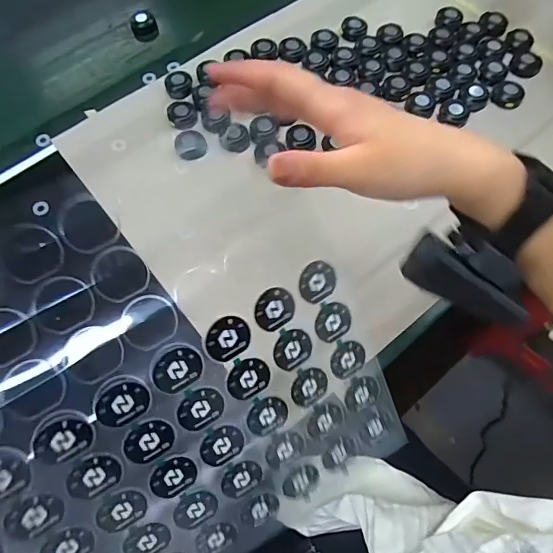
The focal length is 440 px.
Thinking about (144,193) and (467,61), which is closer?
(144,193)

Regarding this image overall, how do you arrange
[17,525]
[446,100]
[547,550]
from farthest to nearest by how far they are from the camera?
[446,100]
[547,550]
[17,525]

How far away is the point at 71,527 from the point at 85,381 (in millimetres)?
75

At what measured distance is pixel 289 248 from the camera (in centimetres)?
38.4

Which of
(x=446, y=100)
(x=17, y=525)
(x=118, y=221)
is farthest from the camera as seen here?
(x=446, y=100)

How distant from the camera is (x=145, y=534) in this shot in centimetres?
23.4

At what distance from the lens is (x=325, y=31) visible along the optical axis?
48.3cm

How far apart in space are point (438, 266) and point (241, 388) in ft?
0.41

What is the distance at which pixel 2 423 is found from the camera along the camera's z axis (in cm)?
19.4

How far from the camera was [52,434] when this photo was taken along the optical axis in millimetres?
195

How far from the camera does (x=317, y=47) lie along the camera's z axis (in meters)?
0.48

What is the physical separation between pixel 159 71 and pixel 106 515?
437 mm

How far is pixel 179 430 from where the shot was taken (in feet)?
0.74

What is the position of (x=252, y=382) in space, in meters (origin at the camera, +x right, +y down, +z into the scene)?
(-0.013, 0.057, 0.236)

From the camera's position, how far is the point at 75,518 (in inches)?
8.42

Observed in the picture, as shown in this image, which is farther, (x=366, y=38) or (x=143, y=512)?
(x=366, y=38)

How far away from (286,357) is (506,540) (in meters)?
0.17

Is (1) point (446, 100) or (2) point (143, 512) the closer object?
(2) point (143, 512)

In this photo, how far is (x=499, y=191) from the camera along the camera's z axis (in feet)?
0.72

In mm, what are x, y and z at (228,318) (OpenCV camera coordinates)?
(-24, 21, 223)

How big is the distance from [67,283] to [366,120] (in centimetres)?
16.5

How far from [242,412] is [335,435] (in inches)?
2.65

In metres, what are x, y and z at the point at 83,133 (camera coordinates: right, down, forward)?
(-0.197, -0.146, 0.447)
